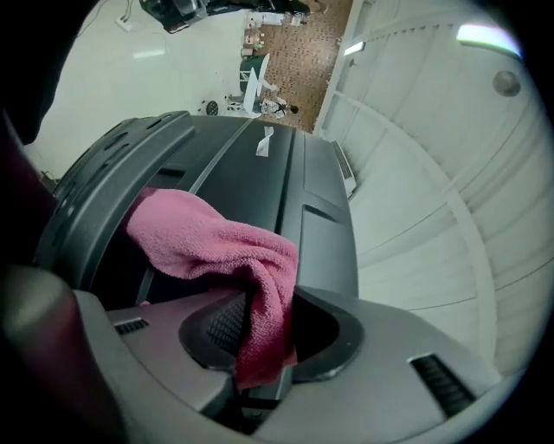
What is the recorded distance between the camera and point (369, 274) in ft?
4.455

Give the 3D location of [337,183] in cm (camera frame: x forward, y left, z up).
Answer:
(21.7, -11.0, 6.7)

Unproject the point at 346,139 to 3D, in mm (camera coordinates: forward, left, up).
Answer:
(2394, -1564, 1799)

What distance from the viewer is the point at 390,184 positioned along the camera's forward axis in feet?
4.045

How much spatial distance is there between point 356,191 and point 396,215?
3.112 ft

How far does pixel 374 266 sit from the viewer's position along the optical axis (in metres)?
1.309

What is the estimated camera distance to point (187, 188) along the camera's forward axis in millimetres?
136

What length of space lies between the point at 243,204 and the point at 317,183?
12.2 cm

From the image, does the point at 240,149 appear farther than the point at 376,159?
No

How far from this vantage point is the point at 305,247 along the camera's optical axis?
138 millimetres

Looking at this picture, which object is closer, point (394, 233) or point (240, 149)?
point (240, 149)

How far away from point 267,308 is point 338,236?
0.122 m

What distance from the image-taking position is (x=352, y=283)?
0.434 feet

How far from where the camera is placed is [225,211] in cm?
14.0

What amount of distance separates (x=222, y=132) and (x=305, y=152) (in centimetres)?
16.6

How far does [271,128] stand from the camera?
26.3cm

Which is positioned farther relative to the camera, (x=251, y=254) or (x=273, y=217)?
(x=273, y=217)
